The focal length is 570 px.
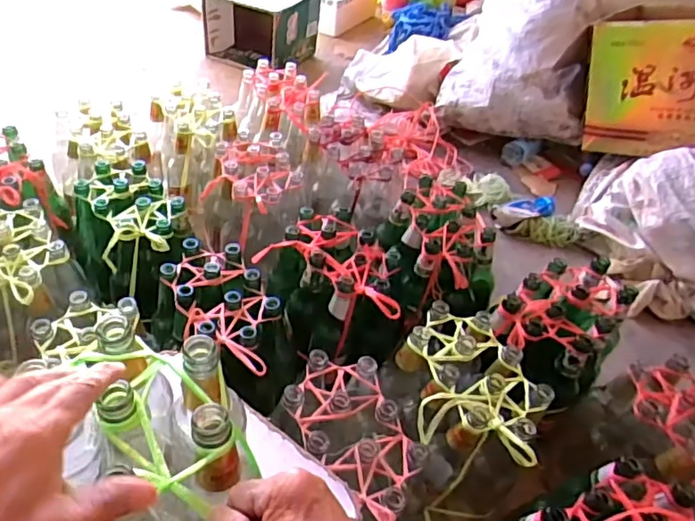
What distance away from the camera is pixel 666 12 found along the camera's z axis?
1.384 meters

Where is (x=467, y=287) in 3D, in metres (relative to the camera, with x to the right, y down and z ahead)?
(0.192, 0.046, 0.953)

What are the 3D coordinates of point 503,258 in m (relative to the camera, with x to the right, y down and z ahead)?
(0.334, -0.003, 1.276)

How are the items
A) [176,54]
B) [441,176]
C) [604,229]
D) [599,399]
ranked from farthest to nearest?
[176,54] → [441,176] → [604,229] → [599,399]

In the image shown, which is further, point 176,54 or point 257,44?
point 176,54

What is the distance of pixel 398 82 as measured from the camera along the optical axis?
1566mm

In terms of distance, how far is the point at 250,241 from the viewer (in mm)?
1036

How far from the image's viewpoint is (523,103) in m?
1.438

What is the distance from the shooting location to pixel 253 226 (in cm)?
103.9

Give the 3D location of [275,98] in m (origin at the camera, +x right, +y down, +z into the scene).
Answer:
(-0.157, -0.344, 1.210)

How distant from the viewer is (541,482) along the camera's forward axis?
2.992 ft

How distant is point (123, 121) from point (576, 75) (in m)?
1.032

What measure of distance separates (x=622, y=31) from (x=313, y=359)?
1.004 m

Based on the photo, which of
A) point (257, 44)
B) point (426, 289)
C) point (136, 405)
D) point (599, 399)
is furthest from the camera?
point (257, 44)

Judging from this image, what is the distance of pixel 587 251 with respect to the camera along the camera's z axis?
1.276 metres

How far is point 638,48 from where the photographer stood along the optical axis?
4.151 ft

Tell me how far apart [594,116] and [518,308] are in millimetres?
687

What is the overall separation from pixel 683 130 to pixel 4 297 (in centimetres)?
129.9

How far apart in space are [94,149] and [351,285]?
549 millimetres

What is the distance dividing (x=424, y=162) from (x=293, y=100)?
398 mm

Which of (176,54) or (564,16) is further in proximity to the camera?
(176,54)

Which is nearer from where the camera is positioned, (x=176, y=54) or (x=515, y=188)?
(x=515, y=188)

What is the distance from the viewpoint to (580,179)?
1415 millimetres
